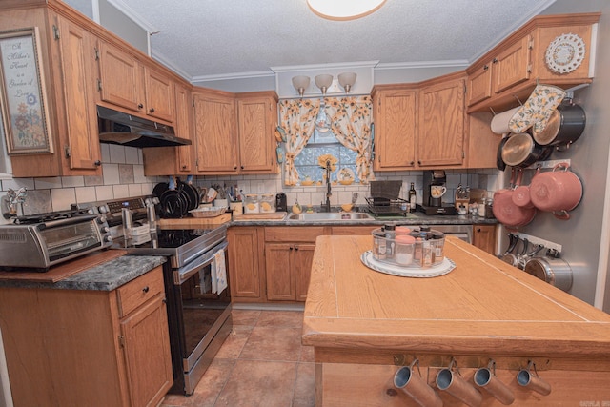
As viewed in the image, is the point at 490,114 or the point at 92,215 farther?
the point at 490,114

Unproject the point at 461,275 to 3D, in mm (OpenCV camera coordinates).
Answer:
(644, 298, 1043)

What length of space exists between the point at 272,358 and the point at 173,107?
2.31 meters

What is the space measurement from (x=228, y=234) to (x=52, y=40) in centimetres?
178

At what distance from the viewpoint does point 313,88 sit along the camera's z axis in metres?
3.02

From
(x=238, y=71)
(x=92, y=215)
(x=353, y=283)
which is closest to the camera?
(x=353, y=283)

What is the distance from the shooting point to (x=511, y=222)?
2092 millimetres

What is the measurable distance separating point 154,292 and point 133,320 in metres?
0.18

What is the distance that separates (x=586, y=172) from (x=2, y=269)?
11.0 feet

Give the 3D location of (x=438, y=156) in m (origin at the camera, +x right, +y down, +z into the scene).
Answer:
(1.37, -0.48, 2.60)

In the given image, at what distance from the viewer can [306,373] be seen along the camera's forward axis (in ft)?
5.87

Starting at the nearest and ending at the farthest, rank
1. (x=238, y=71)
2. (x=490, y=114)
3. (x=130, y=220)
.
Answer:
(x=130, y=220) → (x=490, y=114) → (x=238, y=71)

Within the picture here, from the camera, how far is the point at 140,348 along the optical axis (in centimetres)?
131

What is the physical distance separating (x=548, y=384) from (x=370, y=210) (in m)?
2.17

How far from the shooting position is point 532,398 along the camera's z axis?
74 cm

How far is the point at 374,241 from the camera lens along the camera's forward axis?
3.97 feet

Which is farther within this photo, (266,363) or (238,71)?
(238,71)

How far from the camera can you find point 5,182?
1378mm

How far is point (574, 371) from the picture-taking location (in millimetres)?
715

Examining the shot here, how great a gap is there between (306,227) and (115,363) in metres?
1.68

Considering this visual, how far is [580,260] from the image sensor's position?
1.64 meters

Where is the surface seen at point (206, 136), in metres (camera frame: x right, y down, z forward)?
(-1.06, -0.71, 2.72)
